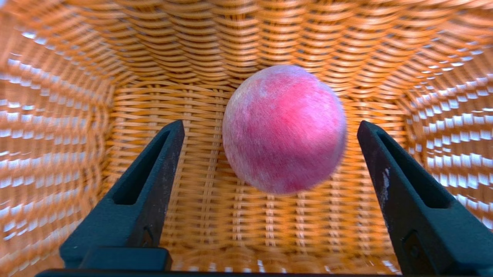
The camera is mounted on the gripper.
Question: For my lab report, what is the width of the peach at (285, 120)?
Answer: Side to side, the width of the peach at (285, 120) is about 2.5 inches.

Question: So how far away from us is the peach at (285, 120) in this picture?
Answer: From the lens, the peach at (285, 120) is about 4.6 inches away.

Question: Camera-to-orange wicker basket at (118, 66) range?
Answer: The depth at the orange wicker basket at (118, 66) is 6.8 inches.

